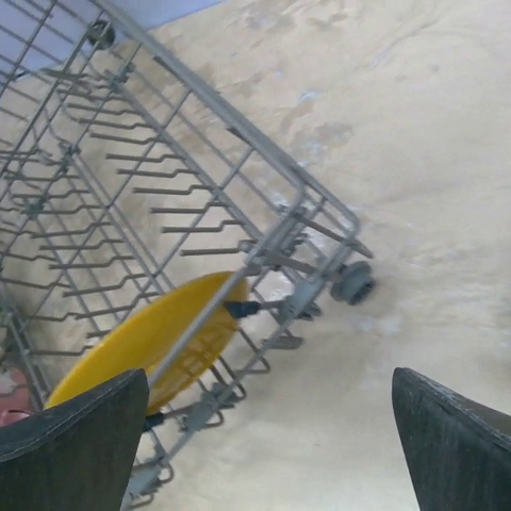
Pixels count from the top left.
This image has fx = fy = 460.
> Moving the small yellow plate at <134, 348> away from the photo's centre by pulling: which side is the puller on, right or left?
left
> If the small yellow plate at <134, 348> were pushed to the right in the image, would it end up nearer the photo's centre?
yes
